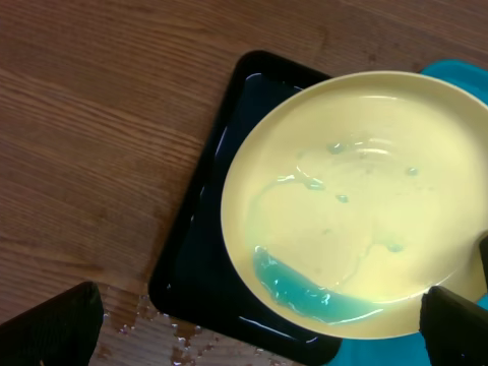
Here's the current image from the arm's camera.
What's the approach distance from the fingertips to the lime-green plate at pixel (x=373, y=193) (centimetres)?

About 11.8 centimetres.

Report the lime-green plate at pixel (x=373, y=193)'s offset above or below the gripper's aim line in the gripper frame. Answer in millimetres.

You'd move 27 millimetres down.

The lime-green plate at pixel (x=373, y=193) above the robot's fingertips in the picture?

Yes.

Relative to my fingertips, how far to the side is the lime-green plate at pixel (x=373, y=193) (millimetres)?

Should be 72 millimetres right.

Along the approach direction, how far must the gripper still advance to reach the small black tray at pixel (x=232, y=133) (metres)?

It's 0.273 metres.

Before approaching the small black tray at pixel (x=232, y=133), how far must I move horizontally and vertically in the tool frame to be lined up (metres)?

The gripper should go 0.033 metres left and 0.036 metres down.

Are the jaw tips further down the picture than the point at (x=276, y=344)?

No.

